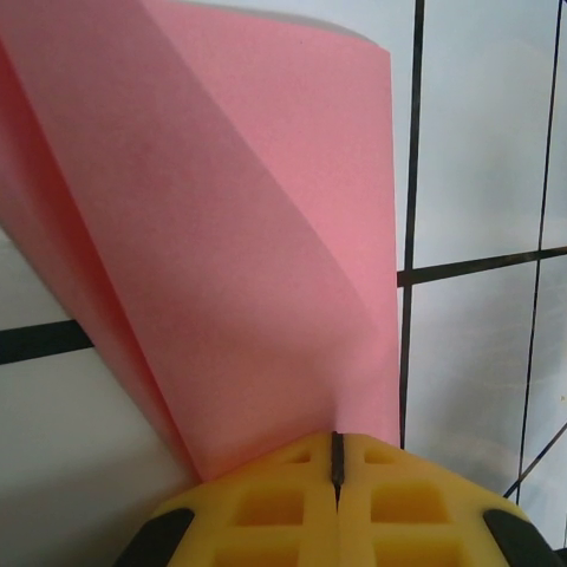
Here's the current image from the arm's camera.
Tool tip up/down in camera frame to the thin pink-red paper sheet at [182, 158]: up
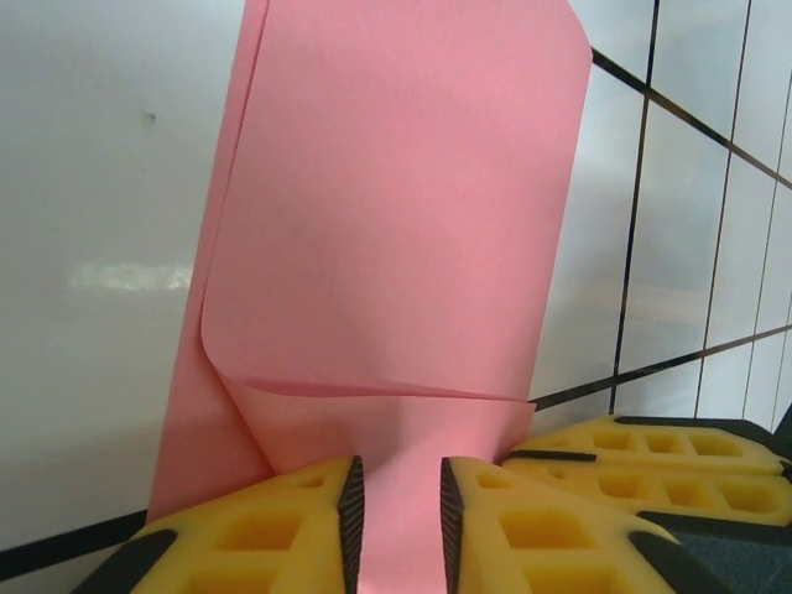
Tool tip up/down in camera frame to the pink sheet at [369, 290]: up
